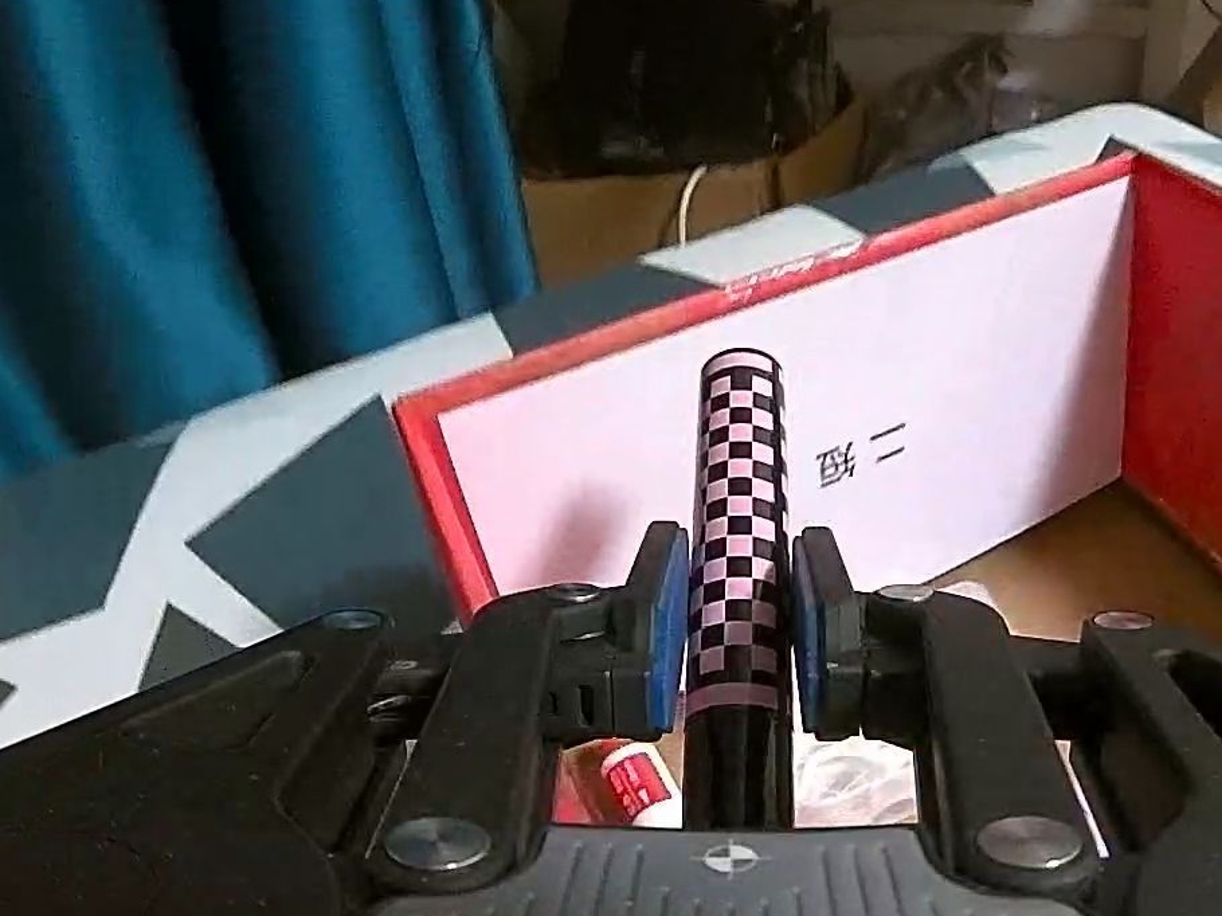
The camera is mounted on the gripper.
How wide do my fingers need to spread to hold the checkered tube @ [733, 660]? 1.3 centimetres
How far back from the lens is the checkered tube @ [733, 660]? 12.3 centimetres
